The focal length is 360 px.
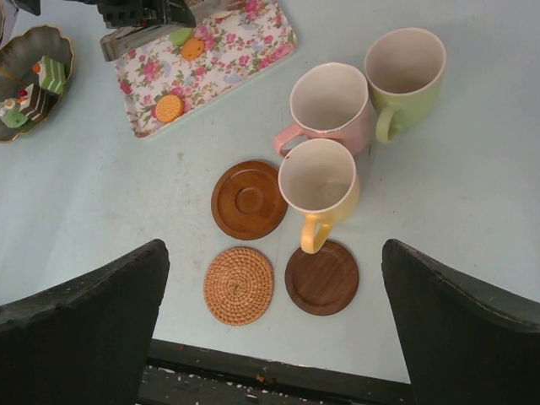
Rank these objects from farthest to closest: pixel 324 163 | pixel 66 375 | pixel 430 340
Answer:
pixel 324 163 → pixel 430 340 → pixel 66 375

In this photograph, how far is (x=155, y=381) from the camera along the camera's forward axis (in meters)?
0.474

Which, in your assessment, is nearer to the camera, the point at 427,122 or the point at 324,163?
the point at 324,163

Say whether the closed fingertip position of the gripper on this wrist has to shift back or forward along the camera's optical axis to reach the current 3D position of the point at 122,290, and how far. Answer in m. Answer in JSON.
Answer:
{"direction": "back", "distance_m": 0.042}

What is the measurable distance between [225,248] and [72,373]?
1.356 feet

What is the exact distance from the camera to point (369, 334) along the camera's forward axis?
40.7cm

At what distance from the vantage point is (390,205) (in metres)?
0.437

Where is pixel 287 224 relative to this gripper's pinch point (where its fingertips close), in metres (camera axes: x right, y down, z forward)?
(0.021, 0.011, 0.324)

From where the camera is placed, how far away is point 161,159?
0.571m

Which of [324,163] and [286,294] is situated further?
[286,294]

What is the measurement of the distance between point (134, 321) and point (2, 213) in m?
0.701

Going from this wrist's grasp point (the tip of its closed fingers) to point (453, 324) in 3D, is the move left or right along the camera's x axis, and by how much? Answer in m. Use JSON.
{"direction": "right", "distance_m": 0.043}

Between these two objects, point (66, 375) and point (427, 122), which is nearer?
point (66, 375)

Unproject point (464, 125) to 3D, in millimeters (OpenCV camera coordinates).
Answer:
(235, -93, 433)

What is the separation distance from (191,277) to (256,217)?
12.3cm

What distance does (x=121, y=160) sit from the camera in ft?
1.960

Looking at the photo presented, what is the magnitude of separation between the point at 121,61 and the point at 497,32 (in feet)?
1.953

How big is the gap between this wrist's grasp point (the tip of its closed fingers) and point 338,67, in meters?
0.294

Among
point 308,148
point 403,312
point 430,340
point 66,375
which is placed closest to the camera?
point 66,375

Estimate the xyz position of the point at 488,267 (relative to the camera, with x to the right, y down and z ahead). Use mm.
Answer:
(237, 70, 386)

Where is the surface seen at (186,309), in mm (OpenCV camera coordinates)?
(-112, 144, 490)

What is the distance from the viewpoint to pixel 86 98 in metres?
0.667

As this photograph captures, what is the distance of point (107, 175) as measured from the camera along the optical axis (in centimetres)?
59.9

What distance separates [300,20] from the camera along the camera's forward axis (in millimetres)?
555

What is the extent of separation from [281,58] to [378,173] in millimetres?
230

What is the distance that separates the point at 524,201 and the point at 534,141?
7.2 cm

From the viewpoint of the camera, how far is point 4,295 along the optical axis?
0.607 metres
